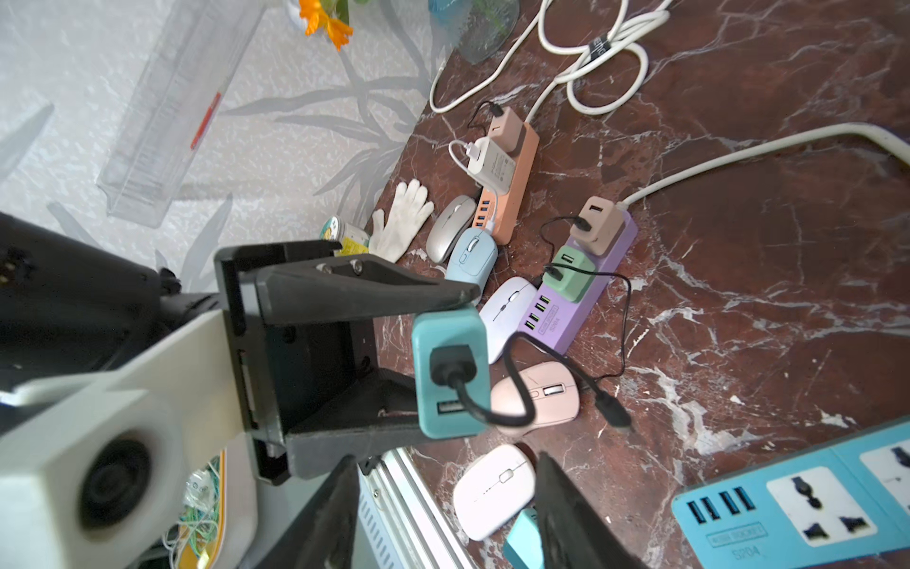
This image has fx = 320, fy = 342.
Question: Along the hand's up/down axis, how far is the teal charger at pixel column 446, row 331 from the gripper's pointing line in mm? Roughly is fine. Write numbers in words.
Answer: Twenty-seven millimetres up

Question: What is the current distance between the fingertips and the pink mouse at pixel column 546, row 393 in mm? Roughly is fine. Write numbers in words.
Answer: Two hundred fifty-nine millimetres

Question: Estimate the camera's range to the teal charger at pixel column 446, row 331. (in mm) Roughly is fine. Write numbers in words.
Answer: One hundred eight millimetres

